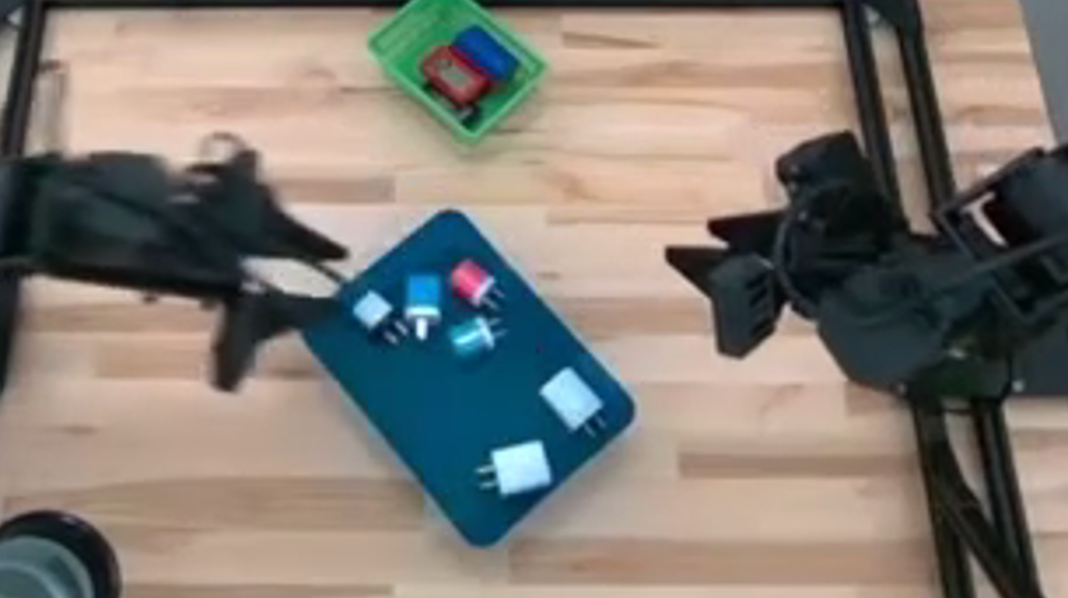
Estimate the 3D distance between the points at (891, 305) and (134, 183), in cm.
43.8
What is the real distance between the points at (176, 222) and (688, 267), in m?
0.347
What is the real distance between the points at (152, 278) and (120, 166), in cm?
10.4
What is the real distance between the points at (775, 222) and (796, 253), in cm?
7.0
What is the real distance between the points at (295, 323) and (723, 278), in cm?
31.2
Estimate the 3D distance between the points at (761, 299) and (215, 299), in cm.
37.0
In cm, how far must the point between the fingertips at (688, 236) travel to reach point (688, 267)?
4.1
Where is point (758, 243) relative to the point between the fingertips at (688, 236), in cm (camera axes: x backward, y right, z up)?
0.6, 4.7, -0.4
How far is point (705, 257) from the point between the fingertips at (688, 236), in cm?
5.8
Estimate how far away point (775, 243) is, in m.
0.756
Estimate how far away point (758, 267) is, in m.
0.651
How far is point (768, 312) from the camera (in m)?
0.657
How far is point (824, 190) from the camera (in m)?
0.633
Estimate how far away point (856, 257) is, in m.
0.657
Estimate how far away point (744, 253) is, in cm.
66.1
